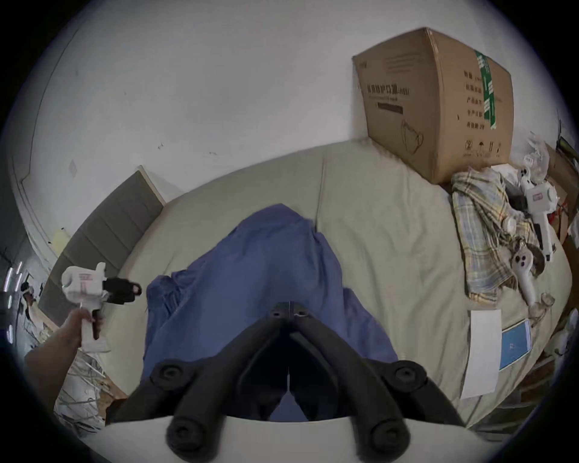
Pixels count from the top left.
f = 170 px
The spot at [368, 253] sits 32.1 centimetres from the camera.
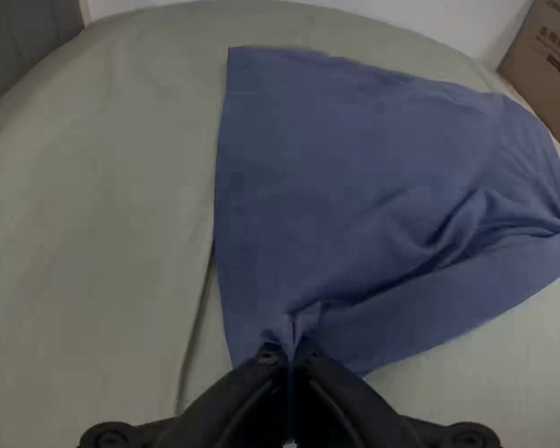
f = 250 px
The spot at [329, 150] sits 20.5 centimetres from the camera.
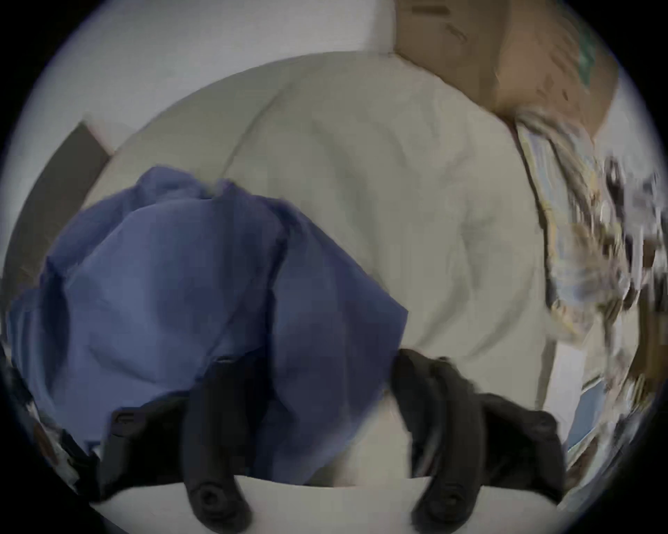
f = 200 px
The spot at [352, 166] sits 14.6 centimetres from the camera.
